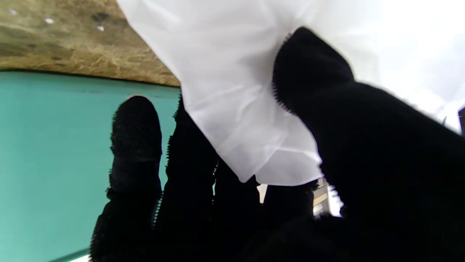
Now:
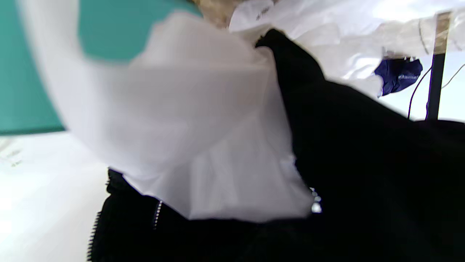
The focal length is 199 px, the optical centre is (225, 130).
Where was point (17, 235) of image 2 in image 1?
out of view
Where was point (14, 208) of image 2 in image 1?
out of view
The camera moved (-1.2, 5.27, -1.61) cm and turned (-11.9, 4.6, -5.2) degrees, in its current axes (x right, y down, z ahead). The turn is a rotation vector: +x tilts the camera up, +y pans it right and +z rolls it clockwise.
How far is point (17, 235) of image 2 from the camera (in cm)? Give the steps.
Same point in image 1: out of view, so can't triangulate
Depth by eye: about 40.1 cm
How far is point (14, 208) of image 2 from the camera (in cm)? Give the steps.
Same point in image 1: out of view, so can't triangulate
Depth by eye: about 39.5 cm
